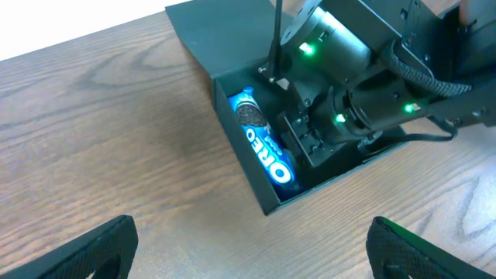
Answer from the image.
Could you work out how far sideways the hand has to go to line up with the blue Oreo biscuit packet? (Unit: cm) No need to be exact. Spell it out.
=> right by three centimetres
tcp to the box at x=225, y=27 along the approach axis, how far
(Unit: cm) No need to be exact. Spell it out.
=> forty-three centimetres
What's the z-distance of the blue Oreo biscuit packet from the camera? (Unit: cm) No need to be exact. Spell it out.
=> thirty-two centimetres
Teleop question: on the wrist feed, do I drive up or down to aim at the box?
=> up
